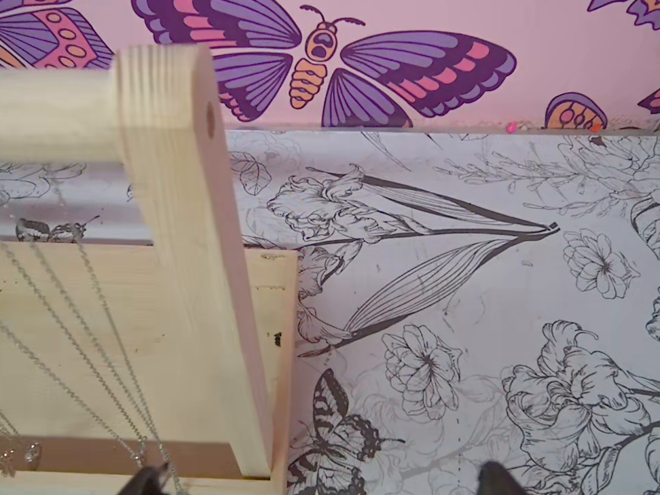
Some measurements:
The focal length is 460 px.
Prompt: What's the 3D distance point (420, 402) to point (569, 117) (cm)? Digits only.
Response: 36.4

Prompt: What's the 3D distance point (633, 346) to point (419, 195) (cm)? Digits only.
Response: 19.6

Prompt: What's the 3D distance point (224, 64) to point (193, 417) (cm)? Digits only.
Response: 31.6

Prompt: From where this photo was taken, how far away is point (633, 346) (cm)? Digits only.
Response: 33.9

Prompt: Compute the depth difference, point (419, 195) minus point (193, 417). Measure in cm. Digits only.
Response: 12.7

